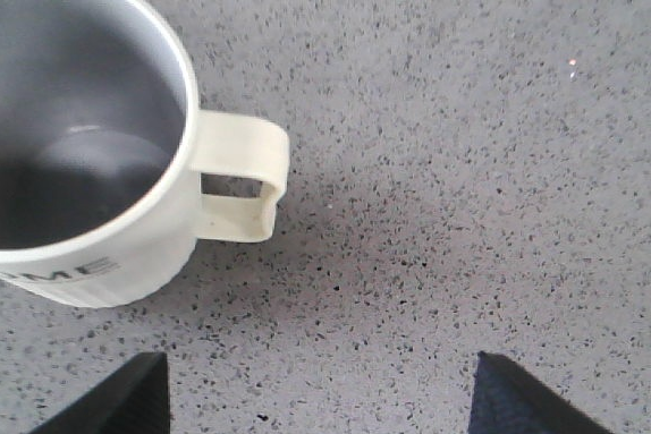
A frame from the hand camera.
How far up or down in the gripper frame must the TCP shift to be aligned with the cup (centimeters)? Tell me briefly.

3.7 cm up.

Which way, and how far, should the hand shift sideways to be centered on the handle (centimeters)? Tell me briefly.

2.4 cm to the left or so.

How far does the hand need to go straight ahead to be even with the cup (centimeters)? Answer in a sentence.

The cup is 13.0 cm ahead.

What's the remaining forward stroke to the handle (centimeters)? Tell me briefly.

Approx. 5.7 cm.

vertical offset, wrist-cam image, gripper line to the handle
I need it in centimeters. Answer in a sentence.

Nudge it 4.6 cm up.

